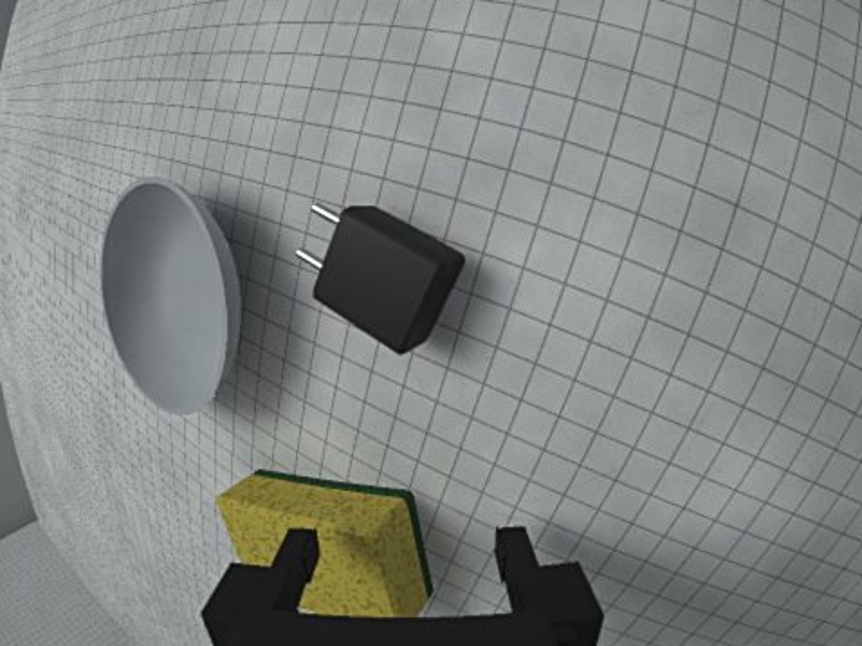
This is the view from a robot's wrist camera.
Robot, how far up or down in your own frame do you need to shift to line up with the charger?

9.7 centimeters up

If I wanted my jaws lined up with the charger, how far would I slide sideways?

0.6 centimeters left

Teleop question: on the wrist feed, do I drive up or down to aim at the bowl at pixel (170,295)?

up

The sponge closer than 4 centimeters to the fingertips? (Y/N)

Y

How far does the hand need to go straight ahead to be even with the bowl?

8.4 centimeters

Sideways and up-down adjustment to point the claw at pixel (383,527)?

0.9 centimeters left / 0.0 centimeters up

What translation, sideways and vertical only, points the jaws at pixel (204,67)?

10.6 centimeters left / 20.6 centimeters up

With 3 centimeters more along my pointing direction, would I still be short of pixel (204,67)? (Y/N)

Y

